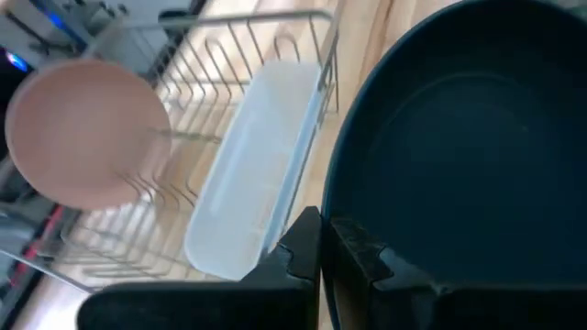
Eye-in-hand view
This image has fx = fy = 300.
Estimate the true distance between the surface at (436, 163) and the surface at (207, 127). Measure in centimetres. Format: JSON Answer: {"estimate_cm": 40.6}
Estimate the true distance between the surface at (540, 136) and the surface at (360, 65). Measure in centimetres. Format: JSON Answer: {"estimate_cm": 32.3}
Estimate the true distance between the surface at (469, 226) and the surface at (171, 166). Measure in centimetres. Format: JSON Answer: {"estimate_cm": 43.6}
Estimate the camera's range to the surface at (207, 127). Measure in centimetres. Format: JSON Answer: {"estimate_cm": 48.4}
